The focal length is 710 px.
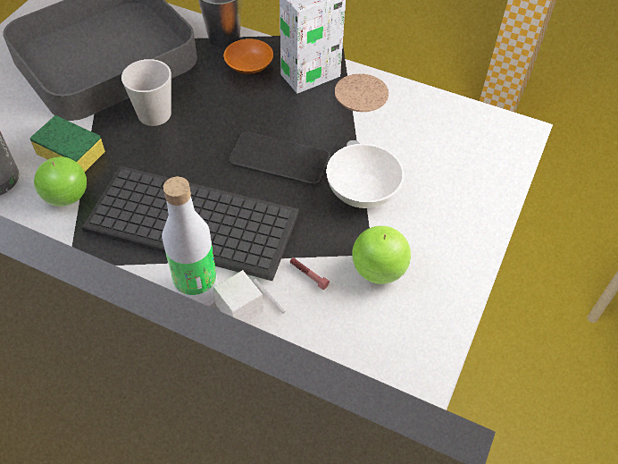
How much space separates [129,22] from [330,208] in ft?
1.941

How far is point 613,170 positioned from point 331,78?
56.84 inches

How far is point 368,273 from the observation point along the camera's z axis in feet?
3.197

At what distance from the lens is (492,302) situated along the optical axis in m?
2.031

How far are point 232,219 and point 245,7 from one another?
198.8cm

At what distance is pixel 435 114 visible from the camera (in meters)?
1.226

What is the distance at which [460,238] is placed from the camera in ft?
3.505

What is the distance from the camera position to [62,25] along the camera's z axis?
1340mm

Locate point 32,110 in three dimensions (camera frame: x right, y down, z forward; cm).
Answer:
(-47.9, -21.1, 121.5)

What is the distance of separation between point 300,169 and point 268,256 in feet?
0.597

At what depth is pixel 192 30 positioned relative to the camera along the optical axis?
4.145 feet

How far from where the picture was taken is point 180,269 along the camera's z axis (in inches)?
35.63

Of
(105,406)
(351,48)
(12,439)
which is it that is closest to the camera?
(105,406)

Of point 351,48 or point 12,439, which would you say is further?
point 351,48

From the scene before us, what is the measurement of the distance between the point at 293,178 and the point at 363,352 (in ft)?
1.041

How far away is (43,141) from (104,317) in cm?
82.5

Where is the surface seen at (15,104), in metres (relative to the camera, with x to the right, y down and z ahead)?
(-0.512, -0.223, 1.224)

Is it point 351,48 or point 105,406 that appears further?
point 351,48

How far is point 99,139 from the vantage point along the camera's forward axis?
3.706ft

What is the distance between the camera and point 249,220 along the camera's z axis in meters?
1.063

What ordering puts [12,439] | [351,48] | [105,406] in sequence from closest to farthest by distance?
[105,406] → [12,439] → [351,48]

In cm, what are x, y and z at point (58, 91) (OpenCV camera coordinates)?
(-44.3, -24.8, 124.0)
